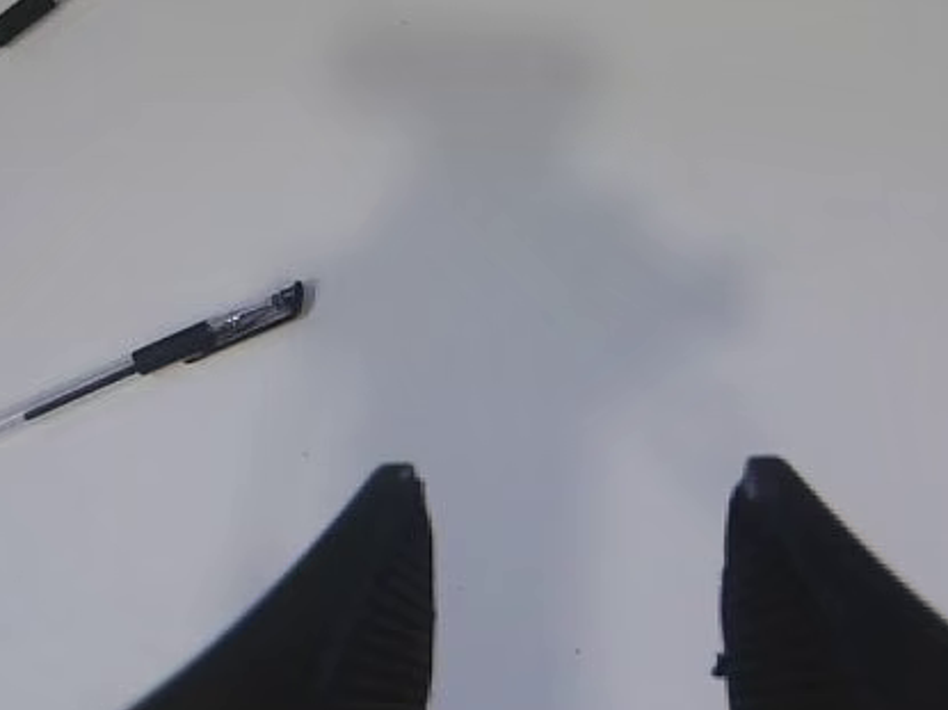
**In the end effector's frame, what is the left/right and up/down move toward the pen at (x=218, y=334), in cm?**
left by 12.8 centimetres, then down by 13.0 centimetres

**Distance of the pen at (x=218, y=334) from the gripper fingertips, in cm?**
roughly 33.6 centimetres

